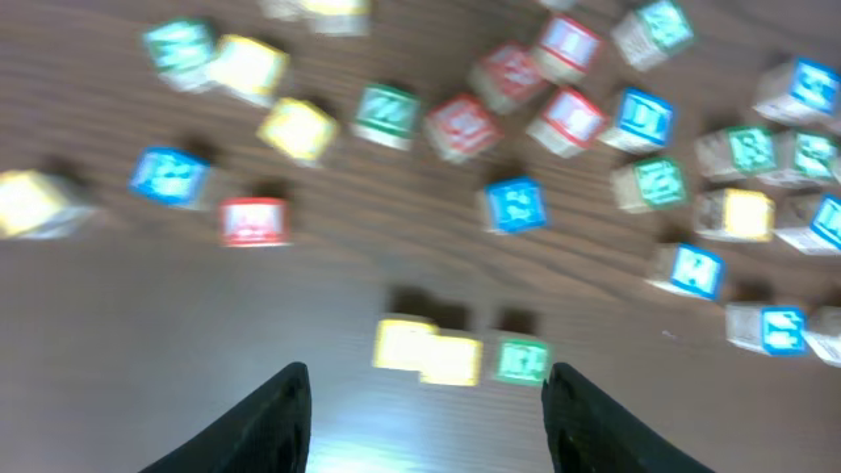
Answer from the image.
Measuring sideways from the yellow block @ (749,208), which edge of the frame, left or right, could a ruler reach only in the longest distance?
=> left
If a robot correctly reported which side of the yellow block @ (749,208) the yellow cube @ (296,129) is on, what did it report, right or left?
=> left
